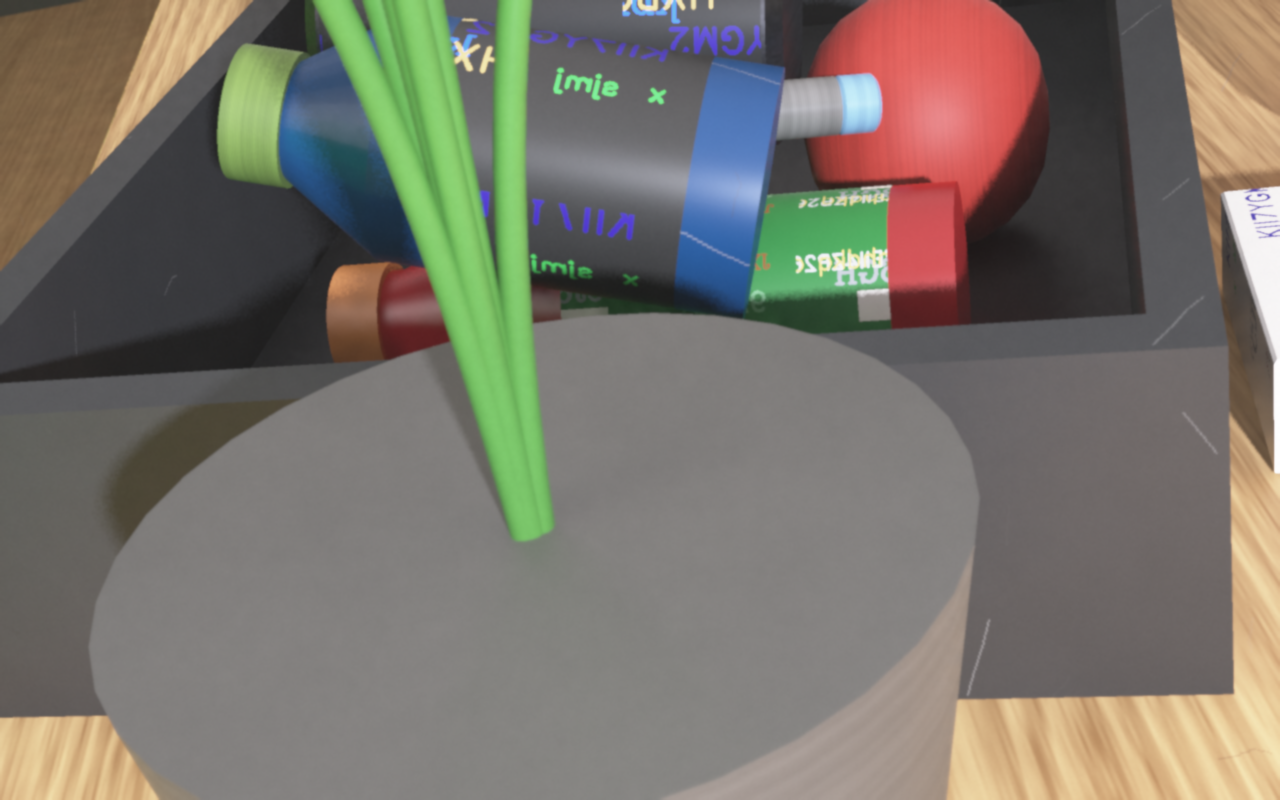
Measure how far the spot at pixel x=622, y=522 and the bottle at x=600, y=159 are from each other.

15.9 centimeters

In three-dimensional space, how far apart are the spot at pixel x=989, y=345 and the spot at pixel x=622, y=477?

10.2 centimeters

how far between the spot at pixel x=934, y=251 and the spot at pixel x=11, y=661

21.9 centimeters

